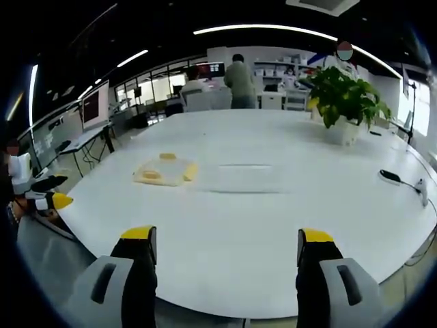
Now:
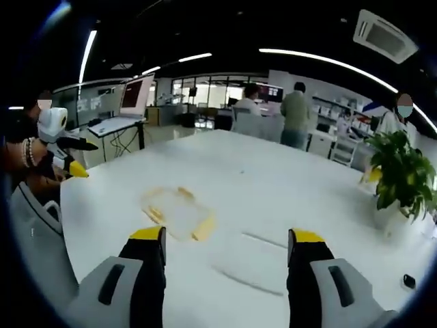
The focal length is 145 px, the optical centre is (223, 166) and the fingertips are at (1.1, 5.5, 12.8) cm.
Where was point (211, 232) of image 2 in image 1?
[197, 172]
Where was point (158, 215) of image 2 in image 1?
[152, 176]
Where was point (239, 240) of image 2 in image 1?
[220, 170]
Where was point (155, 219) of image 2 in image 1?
[151, 181]
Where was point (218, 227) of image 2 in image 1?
[201, 167]
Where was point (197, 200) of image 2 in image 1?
[178, 157]
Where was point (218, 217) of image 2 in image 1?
[199, 162]
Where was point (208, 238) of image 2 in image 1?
[197, 176]
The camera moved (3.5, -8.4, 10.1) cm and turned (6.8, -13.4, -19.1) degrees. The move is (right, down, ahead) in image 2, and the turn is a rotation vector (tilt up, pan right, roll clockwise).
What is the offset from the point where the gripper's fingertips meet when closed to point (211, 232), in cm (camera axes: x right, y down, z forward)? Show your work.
Match in image 1: (197, 172)
Lens distortion: too large to triangulate
Estimated depth ≈ 27.7 cm
Right of the camera ≈ -2.6 cm
Down from the camera ≈ 13.5 cm
Offset = (right, down, depth) − fingertips = (-2.6, 13.5, 27.7) − (1.1, 5.5, 12.8) = (-3.7, 8.0, 14.9) cm
Would the fingertips close on that exact spot? no
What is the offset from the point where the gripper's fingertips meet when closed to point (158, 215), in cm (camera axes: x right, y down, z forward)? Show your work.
Match in image 1: (152, 176)
Lens distortion: too large to triangulate
Estimated depth ≈ 26.7 cm
Right of the camera ≈ -13.6 cm
Down from the camera ≈ 10.1 cm
Offset = (right, down, depth) − fingertips = (-13.6, 10.1, 26.7) − (1.1, 5.5, 12.8) = (-14.7, 4.6, 13.9) cm
Would the fingertips close on that exact spot? no
